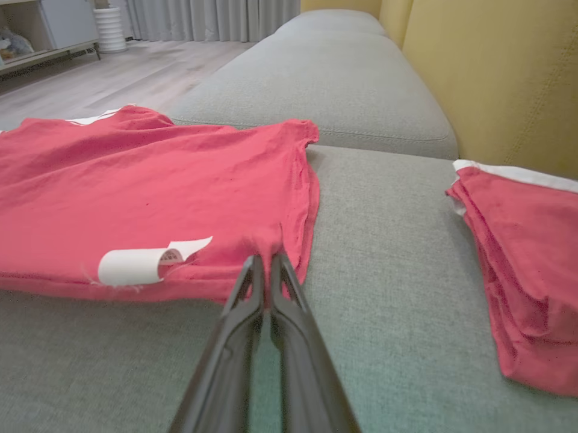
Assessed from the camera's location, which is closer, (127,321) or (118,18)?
(127,321)

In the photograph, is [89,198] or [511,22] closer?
[89,198]

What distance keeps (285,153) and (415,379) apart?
0.719 feet

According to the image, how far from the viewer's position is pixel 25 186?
219 mm

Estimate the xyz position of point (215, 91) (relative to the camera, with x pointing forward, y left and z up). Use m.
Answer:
(0.594, 0.145, 0.246)

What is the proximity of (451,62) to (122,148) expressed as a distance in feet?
2.301

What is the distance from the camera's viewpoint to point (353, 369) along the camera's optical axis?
14.2cm

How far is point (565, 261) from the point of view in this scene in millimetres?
165

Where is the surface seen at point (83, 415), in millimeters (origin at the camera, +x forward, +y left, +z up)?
(117, 92, -90)

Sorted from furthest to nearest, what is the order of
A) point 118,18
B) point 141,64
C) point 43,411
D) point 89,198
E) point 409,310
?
point 118,18
point 141,64
point 89,198
point 409,310
point 43,411

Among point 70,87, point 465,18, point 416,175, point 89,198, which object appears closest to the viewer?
point 89,198

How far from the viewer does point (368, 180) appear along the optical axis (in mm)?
288

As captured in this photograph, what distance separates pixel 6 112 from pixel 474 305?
7.409ft

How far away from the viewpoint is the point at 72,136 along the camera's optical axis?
0.294 metres

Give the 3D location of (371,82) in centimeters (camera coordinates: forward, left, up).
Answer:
(65.6, -17.1, 27.8)

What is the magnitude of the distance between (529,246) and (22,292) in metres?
0.299

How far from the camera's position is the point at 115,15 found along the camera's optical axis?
2693 mm

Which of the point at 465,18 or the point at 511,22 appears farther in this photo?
the point at 465,18

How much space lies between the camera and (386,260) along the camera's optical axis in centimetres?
20.0

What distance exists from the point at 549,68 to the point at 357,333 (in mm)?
449

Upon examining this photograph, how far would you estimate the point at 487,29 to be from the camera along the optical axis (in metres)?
0.544

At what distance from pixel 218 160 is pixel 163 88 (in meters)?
1.911

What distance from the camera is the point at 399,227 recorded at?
230 millimetres
